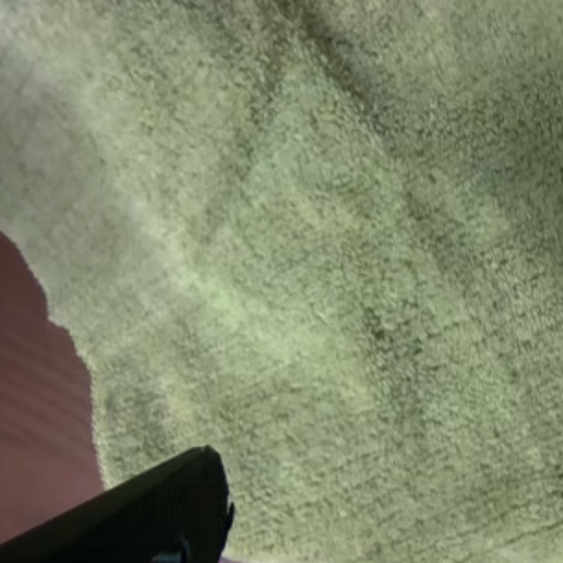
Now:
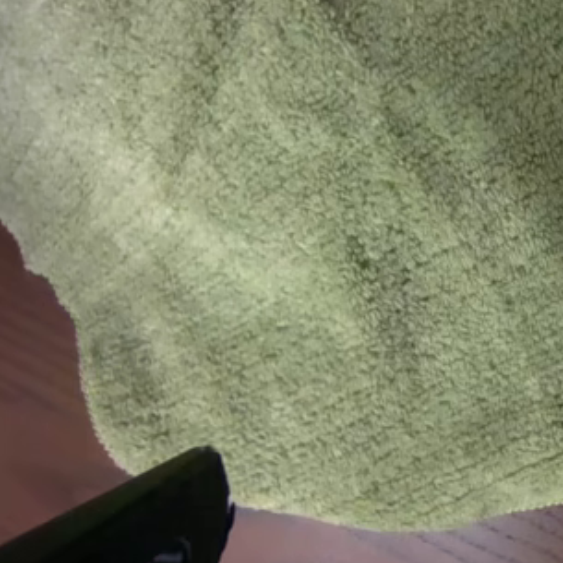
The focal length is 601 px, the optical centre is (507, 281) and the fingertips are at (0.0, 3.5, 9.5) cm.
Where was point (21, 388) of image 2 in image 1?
[30, 433]
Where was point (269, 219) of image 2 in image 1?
[291, 289]
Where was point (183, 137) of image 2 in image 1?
[216, 211]
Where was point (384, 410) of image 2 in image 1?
[391, 473]
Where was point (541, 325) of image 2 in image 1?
[544, 397]
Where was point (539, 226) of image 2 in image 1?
[546, 304]
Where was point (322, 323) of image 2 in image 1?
[334, 388]
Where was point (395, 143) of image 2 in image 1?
[415, 225]
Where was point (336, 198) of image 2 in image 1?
[357, 273]
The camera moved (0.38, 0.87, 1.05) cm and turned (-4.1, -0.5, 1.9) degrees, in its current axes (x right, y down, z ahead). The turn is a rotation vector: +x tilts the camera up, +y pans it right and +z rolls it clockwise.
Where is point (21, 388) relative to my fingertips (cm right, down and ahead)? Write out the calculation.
Match in image 1: (30, 433)
Lens distortion: small
With the camera's turn undone = (30, 433) rotated by (4.1, 0.5, -1.9) degrees = (51, 402)
Parallax in x = 51 − 21 = 30 px
Pixels from centre = 51 − 507 = -456 px
Depth = (focal length × move right − pixels from centre × move ahead) / parallax = (601 × 0.38 − (-456) × 1.05) / 30 = (228.38 − (-478.8)) / 30 = 707.18 / 30 = 23.6 cm
Right of the camera ≈ -19.4 cm
Down from the camera ≈ 4.3 cm
Offset = (right, down, depth) − fingertips = (-19.4, 4.3, 23.6) − (0.0, 3.5, 9.5) = (-19.4, 0.8, 14.1) cm
Would closing now pinch that exact spot? no
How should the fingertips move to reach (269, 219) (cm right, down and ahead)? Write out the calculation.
Match in image 1: (291, 289)
Lens distortion: small
With the camera's turn undone = (291, 289) rotated by (4.1, 0.5, -1.9) degrees = (296, 253)
Parallax in y = 253 − 219 = 34 px
Pixels from centre = 253 − 281 = -28 px
Depth = (focal length × move down − pixels from centre × move ahead) / parallax = (601 × 0.87 − (-28) × 1.05) / 34 = (522.87 − (-29.4)) / 34 = 552.27 / 34 = 16.2 cm
Right of the camera = (x − centre x) × depth / focal length = (269 − 507) × 16.2 / 601 = -6.4 cm
Down from the camera = (y − centre y) × depth / focal length = (219 − 281) × 16.2 / 601 = -1.7 cm
Offset = (right, down, depth) − fingertips = (-6.4, -1.7, 16.2) − (0.0, 3.5, 9.5) = (-6.4, -5.2, 6.7) cm
Would closing now pinch that exact spot? no
